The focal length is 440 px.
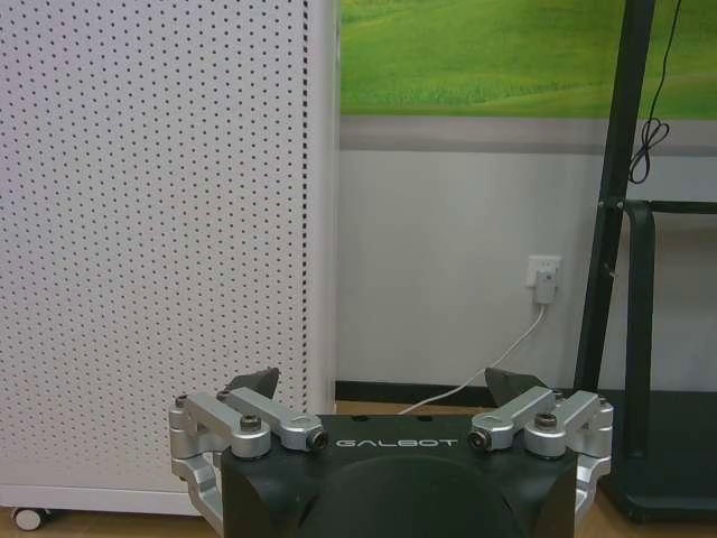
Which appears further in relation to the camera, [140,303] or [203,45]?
[140,303]

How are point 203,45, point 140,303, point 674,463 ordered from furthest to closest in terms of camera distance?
point 674,463, point 140,303, point 203,45

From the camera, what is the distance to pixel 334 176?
802 mm

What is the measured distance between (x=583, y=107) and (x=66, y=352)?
120.2 cm

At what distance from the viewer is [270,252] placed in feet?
2.10

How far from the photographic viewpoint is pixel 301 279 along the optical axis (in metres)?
0.65

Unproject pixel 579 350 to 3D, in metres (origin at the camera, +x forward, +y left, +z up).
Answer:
(1.089, -0.540, -0.183)

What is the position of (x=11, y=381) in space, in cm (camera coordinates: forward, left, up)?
(70.2, 56.4, -16.9)

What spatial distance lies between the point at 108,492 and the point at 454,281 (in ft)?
2.89

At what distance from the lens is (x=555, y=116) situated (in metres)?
1.08

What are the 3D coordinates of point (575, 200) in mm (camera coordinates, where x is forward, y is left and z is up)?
(1119, -544, 194)

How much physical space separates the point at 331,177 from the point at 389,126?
0.48 m

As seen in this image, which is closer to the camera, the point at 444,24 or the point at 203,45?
the point at 203,45

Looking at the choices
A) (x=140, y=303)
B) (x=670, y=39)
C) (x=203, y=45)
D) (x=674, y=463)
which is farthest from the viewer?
(x=670, y=39)

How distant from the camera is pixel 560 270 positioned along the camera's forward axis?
1.16 m

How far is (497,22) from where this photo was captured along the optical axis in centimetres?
103.9

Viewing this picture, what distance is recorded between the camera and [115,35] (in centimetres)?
58.4

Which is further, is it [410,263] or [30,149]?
[410,263]

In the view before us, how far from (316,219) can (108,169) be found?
30.4 cm

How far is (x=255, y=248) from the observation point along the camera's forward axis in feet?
2.10

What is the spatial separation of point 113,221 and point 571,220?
103.0cm

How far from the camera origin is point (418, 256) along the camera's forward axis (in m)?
1.17

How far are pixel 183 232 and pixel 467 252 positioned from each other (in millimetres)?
750
